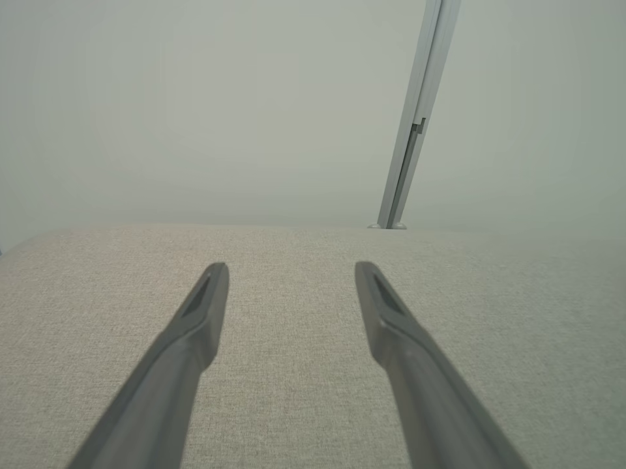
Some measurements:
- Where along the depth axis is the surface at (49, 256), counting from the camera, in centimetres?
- 37.2cm, roughly.
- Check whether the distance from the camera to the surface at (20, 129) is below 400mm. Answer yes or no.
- No.
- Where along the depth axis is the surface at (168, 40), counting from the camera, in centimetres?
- It's 60.2cm away.
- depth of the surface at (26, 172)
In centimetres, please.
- The camera is 66.9cm from the surface at (26, 172).
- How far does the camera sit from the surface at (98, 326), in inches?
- Estimated at 10.6in.
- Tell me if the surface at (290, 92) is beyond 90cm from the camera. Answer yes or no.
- No.
